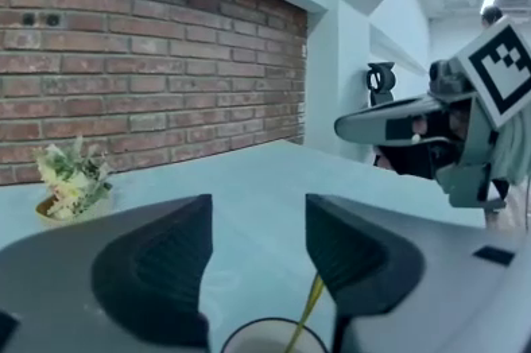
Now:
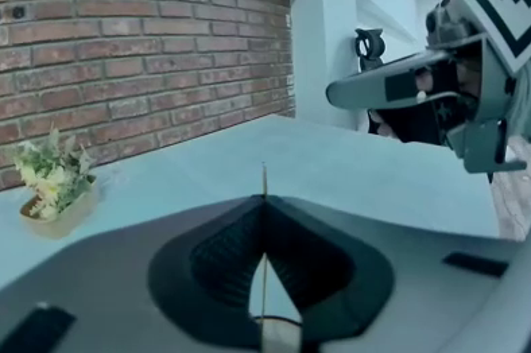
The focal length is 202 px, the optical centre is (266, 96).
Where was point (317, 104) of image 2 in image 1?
[325, 133]
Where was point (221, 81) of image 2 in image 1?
[236, 105]
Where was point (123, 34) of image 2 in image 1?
[150, 53]
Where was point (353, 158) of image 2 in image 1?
[357, 190]
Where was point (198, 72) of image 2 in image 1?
[216, 94]
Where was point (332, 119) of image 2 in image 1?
[337, 148]
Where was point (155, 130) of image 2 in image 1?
[170, 145]
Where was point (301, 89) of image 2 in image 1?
[311, 117]
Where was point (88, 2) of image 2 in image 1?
[120, 19]
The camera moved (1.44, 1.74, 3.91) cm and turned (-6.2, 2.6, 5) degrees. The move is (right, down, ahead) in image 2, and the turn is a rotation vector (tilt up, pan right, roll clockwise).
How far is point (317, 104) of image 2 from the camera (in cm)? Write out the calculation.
In image 1: (325, 133)
Lens distortion: small
With the camera's turn undone = (325, 133) rotated by (6.2, -2.6, -5) degrees = (316, 106)
Shift in y = 106 - 104 = 2 px, too small to triangulate
Estimated depth ≈ 101.9 cm
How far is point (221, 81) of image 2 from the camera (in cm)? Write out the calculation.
In image 1: (236, 105)
Lens distortion: small
With the camera's turn undone = (236, 105) rotated by (6.2, -2.6, -5) degrees = (227, 86)
Shift in x = 227 - 221 = 6 px, too small to triangulate
Estimated depth ≈ 75.9 cm
